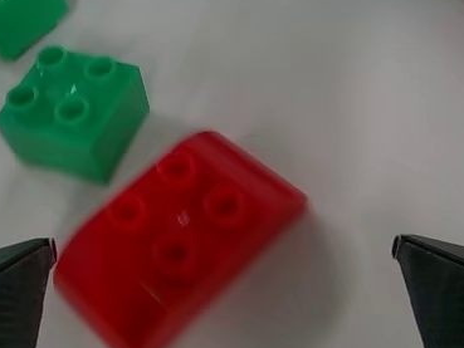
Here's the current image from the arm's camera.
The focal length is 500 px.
Input: To slip past the red block near 161,250 without contact, should the gripper travel along the right or left part of the frame?
Output: right
Input: Compared with the left side of the image, does the right side show less or more of the red block near 161,250?
Output: less
